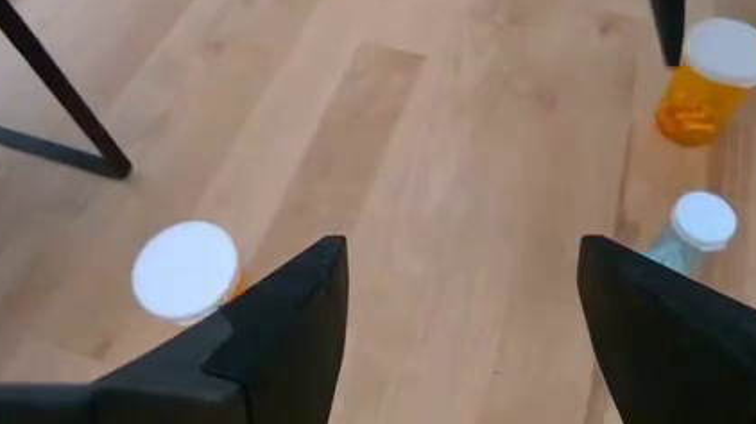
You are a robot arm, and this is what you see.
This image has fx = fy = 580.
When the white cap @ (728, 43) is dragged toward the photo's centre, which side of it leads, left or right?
left

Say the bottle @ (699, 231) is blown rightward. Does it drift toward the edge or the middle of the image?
the edge

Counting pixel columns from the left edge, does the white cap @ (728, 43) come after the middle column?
yes

